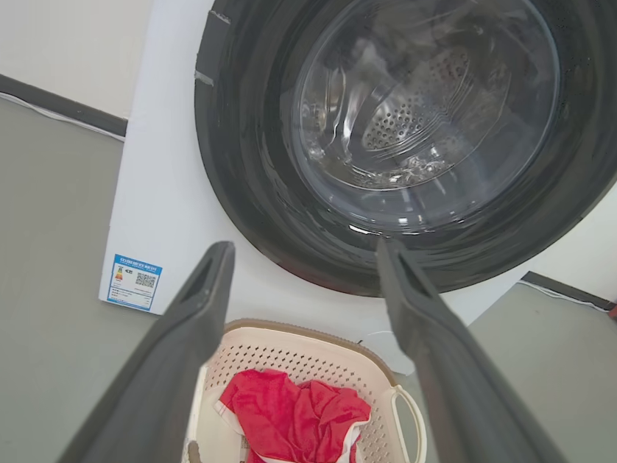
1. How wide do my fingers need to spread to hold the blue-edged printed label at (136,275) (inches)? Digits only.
3.0
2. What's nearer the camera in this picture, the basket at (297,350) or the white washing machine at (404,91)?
white washing machine
